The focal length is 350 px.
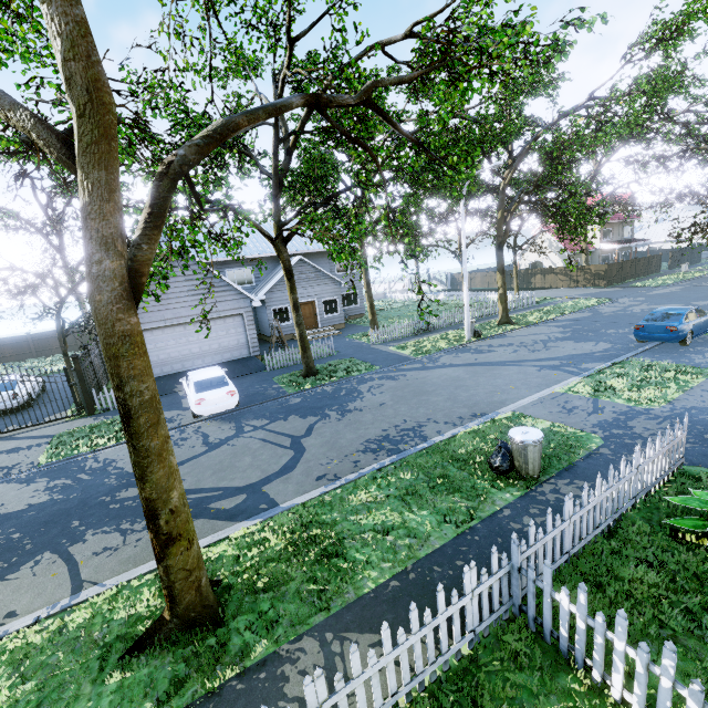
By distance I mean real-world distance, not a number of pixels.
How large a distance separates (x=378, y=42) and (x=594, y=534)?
1496 cm

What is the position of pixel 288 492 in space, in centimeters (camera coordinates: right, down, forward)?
(-152, 321, 820)

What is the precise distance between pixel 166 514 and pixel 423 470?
5.49m

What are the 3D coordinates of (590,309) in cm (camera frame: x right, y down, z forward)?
(1667, -316, 2498)

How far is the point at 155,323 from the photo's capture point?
1728 centimetres

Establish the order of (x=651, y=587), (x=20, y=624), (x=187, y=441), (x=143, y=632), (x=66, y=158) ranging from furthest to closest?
(x=187, y=441), (x=20, y=624), (x=143, y=632), (x=651, y=587), (x=66, y=158)

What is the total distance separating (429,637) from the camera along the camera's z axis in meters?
3.94

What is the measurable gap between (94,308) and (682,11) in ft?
74.5

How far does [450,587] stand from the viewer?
5203mm

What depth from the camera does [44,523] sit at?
8.13 meters

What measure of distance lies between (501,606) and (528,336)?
17293 millimetres

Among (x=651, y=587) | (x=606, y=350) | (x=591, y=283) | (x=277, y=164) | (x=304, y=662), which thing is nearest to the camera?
(x=304, y=662)

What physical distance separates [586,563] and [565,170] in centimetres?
3924

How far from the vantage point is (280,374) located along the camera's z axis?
695 inches

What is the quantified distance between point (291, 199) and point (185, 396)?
406 inches

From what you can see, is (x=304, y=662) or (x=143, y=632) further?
(x=143, y=632)

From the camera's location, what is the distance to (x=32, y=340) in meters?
31.2

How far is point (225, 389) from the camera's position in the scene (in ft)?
43.4

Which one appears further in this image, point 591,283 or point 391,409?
point 591,283

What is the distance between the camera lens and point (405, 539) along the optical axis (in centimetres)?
625

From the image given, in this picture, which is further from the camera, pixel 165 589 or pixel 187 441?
pixel 187 441

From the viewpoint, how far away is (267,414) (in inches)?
514

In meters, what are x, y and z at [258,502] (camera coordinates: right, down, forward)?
(-2.15, 3.35, 7.96)
